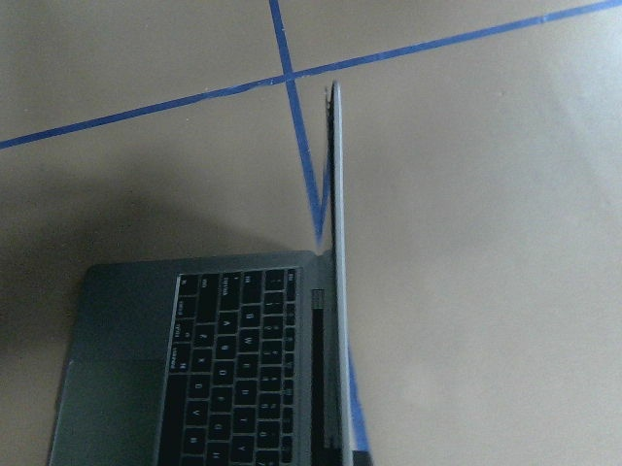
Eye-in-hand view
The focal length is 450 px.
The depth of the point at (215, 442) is 34 cm.
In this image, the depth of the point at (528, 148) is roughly 42 cm.
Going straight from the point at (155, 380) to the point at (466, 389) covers 25 cm.
